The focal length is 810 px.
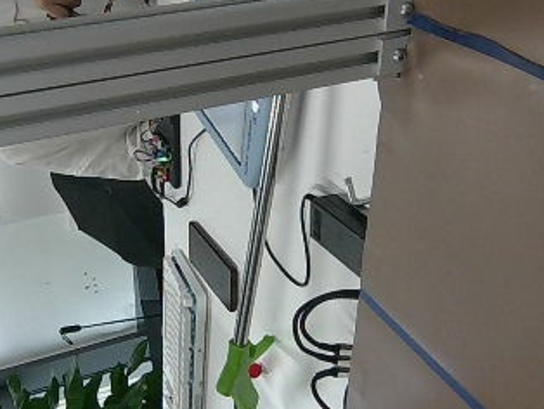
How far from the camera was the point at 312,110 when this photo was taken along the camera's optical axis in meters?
0.845

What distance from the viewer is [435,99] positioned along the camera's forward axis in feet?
1.801

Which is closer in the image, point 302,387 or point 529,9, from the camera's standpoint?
point 529,9

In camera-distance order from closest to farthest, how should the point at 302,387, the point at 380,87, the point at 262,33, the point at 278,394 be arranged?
the point at 262,33, the point at 380,87, the point at 302,387, the point at 278,394

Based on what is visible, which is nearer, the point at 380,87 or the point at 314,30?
the point at 314,30

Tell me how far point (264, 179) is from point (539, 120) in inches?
16.21

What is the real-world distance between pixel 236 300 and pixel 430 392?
1.791 feet

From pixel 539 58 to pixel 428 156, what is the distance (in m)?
0.121

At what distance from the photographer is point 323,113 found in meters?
0.829

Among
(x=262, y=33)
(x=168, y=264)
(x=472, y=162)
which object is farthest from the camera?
(x=168, y=264)

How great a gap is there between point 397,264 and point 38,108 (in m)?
0.311

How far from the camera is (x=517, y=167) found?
1.630 ft

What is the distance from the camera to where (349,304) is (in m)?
0.848

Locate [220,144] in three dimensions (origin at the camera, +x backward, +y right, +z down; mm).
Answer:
(-1014, -65, -75)

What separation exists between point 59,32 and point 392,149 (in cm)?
26.8

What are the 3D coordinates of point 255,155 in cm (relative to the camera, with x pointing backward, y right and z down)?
(-91.8, -1.9, -5.6)

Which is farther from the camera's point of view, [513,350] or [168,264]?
[168,264]

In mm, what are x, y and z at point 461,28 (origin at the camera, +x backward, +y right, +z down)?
(-512, 116, -108)

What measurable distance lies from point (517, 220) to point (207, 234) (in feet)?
2.417

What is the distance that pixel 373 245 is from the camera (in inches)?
25.82

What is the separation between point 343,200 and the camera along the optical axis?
0.821 metres

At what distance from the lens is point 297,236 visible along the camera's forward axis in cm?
93.4

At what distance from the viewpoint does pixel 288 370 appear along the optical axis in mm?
1038
